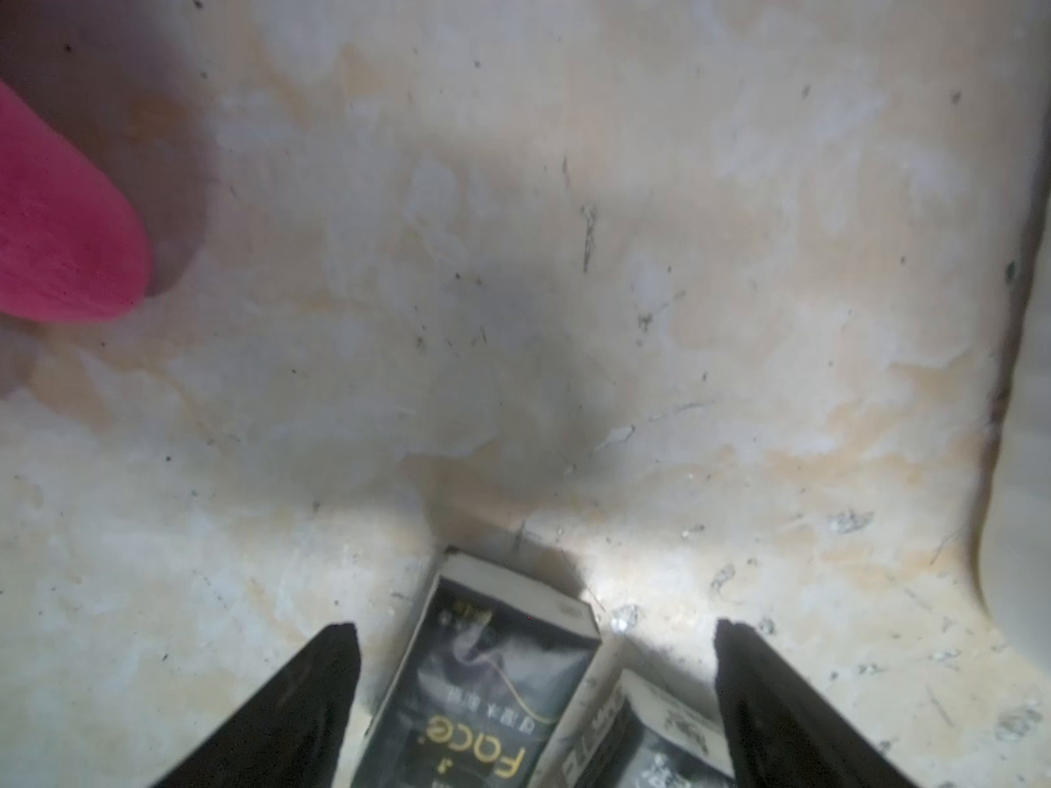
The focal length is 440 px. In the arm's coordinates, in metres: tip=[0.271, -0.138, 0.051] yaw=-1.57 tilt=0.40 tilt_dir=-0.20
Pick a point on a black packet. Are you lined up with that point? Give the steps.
Black packet: pixel (504, 641)
Spot straight below the gripper: (536, 580)
Offset right in the image ≈ -0.009 m
Offset up in the image ≈ -0.010 m
Image right, in the arm's axes = (cos(yaw), sin(yaw)) = (cos(-1.57), sin(-1.57)) = (0.001, -1.000)
Image up, in the arm's axes = (-sin(yaw), cos(yaw)) = (1.000, 0.001)
Move = offset right · image right + offset up · image up = -0.009 · (0.001, -1.000) + (-0.010) · (1.000, 0.001) = (-0.010, 0.009) m
Goal = tip + move = (0.271, -0.138) + (-0.010, 0.009) = (0.261, -0.129) m
Length of the move = √((-0.010)² + 0.009²) = 0.013 m
Lined up (within 0.02 m)? 0.013 < 0.02, so yes
